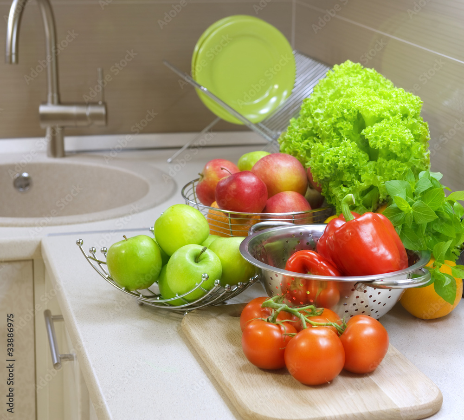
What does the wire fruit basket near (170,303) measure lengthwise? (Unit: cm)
It's 23.3cm long.
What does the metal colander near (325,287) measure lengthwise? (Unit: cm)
It's 23.5cm long.
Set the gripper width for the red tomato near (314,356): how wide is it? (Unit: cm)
Maybe 6.7cm.
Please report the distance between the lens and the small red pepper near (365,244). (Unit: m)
It's about 1.017m away.
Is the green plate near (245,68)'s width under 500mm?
Yes.
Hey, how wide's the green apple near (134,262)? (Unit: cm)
Close to 7.4cm.
